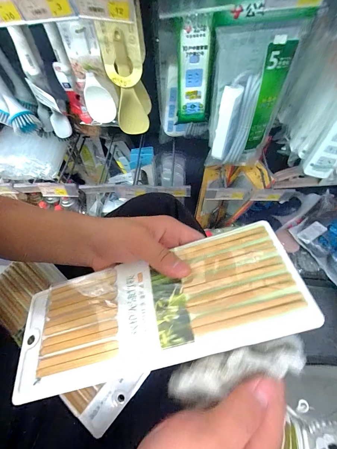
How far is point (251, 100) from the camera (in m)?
0.490
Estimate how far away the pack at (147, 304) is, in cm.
22.3
